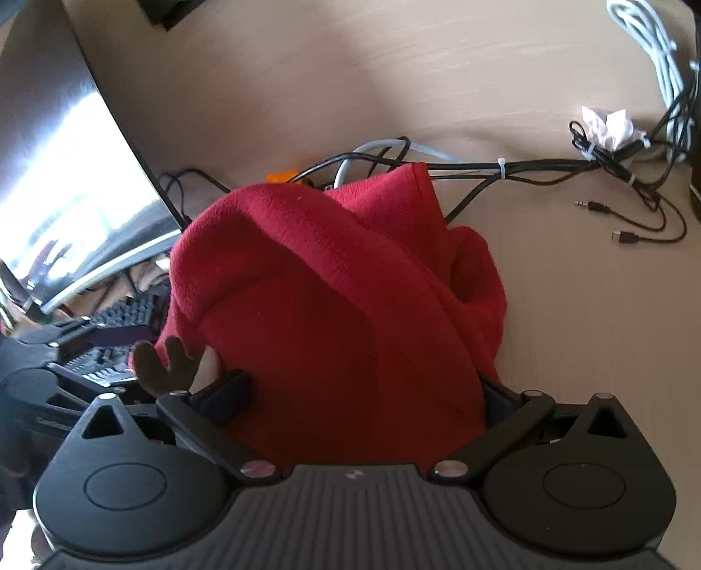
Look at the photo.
Question: So how far away from us is the spot at (245, 101) in this picture?
Answer: approx. 0.289 metres

Question: What's the depth to the spot at (453, 117)?
Answer: approx. 0.269 metres

Question: What distance separates the spot at (189, 51) from the camera?
Answer: approx. 0.238 metres

